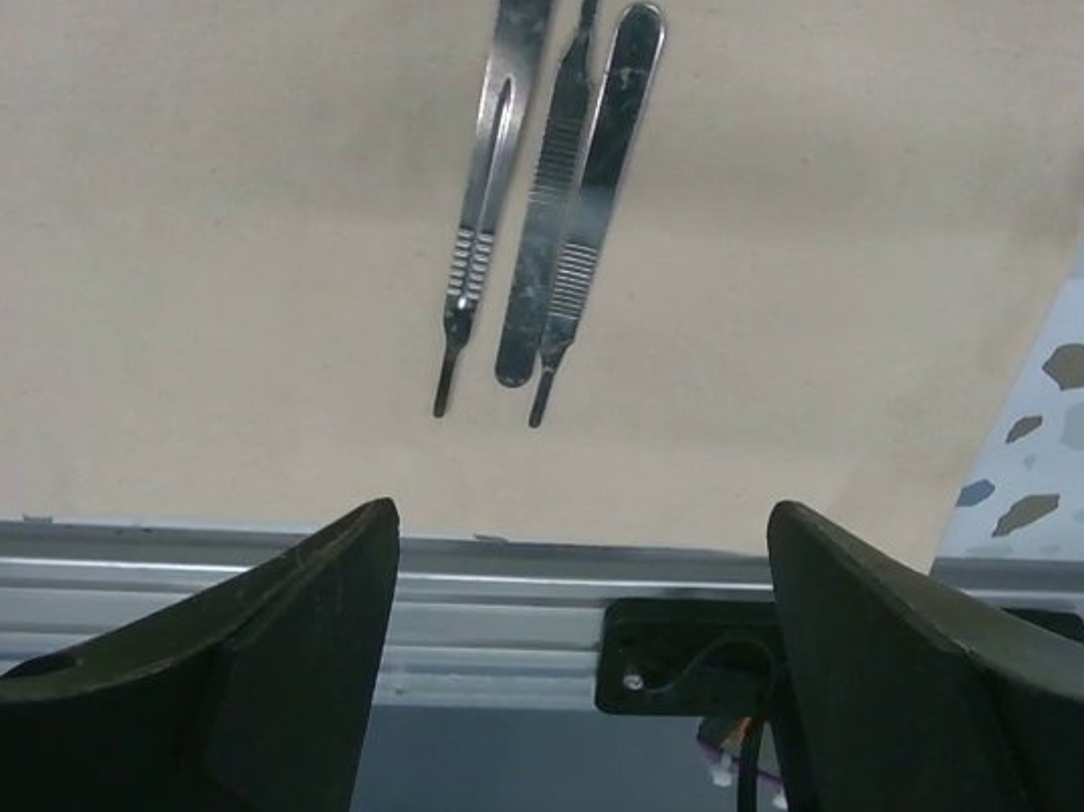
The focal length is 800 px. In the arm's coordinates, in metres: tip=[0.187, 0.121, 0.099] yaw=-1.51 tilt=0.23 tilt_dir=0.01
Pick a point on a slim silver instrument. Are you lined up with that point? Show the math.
Slim silver instrument: at (570, 95)
Spot straight below the gripper: (581, 290)
Offset right in the image ≈ -0.002 m
Offset up in the image ≈ 0.053 m
Image right, in the arm's axes = (cos(yaw), sin(yaw)) = (cos(-1.51), sin(-1.51)) = (0.061, -0.998)
Image up, in the arm's axes = (-sin(yaw), cos(yaw)) = (0.998, 0.061)
Move = offset right · image right + offset up · image up = -0.002 · (0.061, -0.998) + 0.053 · (0.998, 0.061) = (0.053, 0.005) m
New position = tip + move = (0.187, 0.121) + (0.053, 0.005) = (0.240, 0.126) m
Distance to move = √(0.053² + 0.005²) = 0.053 m
Lined up (within 0.02 m)? 0.053 ≥ 0.02, so no
